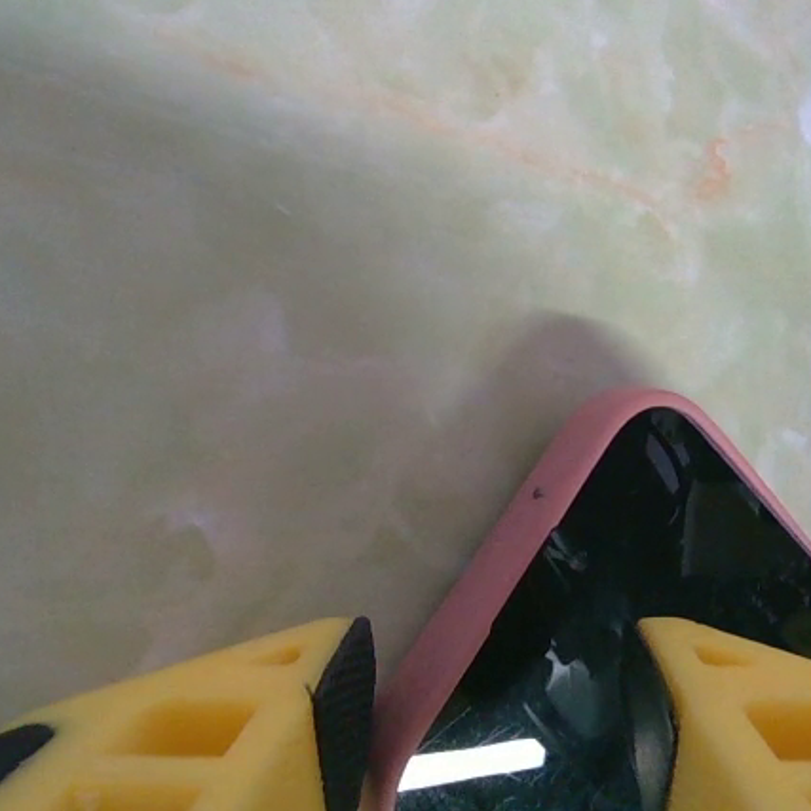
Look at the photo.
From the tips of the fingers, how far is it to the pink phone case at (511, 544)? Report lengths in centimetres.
1.0 cm
